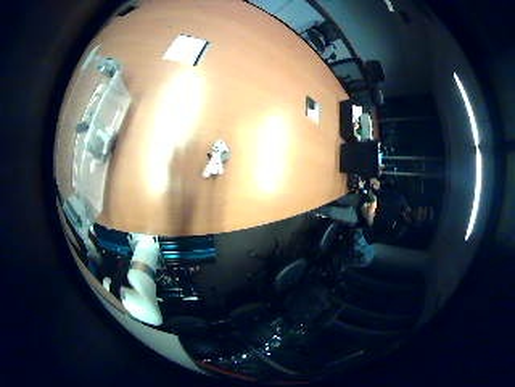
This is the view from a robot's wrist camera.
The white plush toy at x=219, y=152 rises 5.0 centimeters from the tabletop.
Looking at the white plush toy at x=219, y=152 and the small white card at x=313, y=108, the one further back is the small white card.
